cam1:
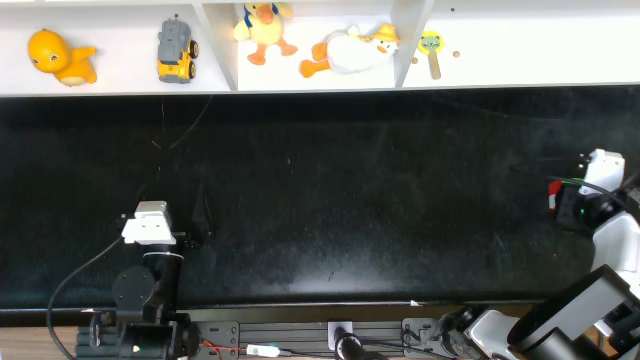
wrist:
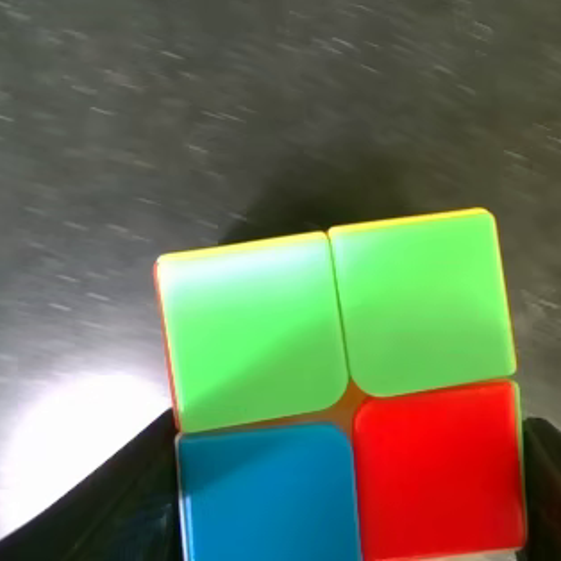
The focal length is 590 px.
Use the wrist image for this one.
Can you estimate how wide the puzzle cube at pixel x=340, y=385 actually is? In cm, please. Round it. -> ~3 cm
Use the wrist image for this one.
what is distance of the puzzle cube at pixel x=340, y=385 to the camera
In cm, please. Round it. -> ~9 cm
